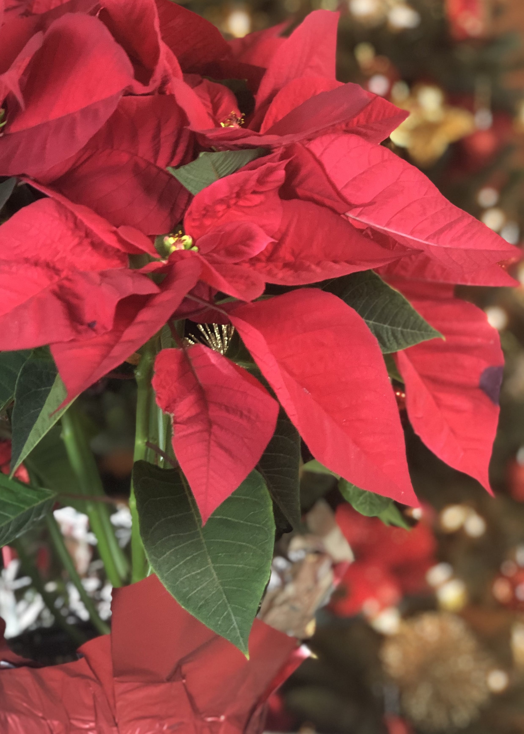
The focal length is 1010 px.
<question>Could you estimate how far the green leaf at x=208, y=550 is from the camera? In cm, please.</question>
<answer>Approx. 48.6 centimetres</answer>
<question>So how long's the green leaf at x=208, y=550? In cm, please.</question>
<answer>Approx. 10.4 centimetres</answer>
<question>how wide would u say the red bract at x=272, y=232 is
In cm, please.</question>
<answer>Approx. 6.6 centimetres</answer>
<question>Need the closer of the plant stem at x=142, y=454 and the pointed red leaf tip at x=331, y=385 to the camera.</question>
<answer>The pointed red leaf tip</answer>
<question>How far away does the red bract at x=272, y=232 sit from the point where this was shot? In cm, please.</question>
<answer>Approx. 48.6 centimetres</answer>
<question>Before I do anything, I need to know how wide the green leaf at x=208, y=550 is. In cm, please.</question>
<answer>Approx. 6.3 centimetres</answer>
